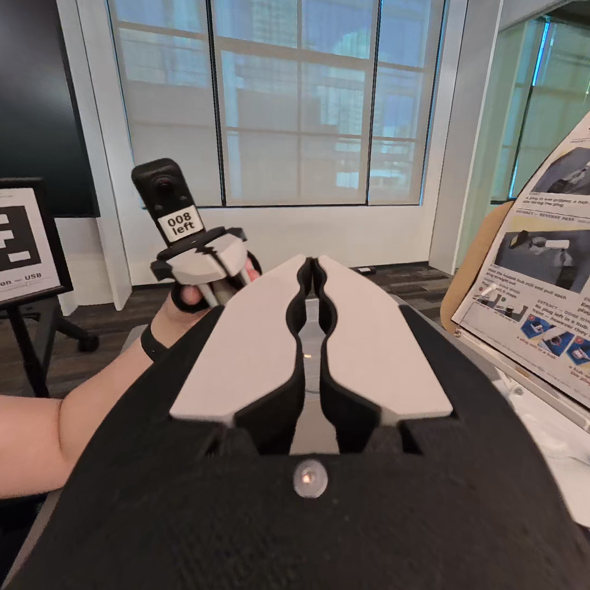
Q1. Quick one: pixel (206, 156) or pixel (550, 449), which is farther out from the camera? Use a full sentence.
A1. Comparing pixel (206, 156) and pixel (550, 449), the more distant object is pixel (206, 156).

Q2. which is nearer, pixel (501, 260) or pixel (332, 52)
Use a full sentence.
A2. Between pixel (501, 260) and pixel (332, 52), the one that comes first in depth is pixel (501, 260).

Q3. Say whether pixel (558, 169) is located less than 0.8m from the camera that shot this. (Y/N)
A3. Y

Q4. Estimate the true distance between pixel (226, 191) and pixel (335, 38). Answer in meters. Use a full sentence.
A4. Pixel (226, 191) and pixel (335, 38) are 1.75m apart.

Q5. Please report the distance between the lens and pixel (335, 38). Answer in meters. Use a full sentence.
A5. In camera coordinates, pixel (335, 38) has a depth of 2.54m.

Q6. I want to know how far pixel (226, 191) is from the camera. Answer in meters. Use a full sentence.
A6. Pixel (226, 191) lies at roughly 2.81m from the camera.

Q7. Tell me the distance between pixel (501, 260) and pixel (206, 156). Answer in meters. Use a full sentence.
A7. Between pixel (501, 260) and pixel (206, 156), the distance is 2.78m.

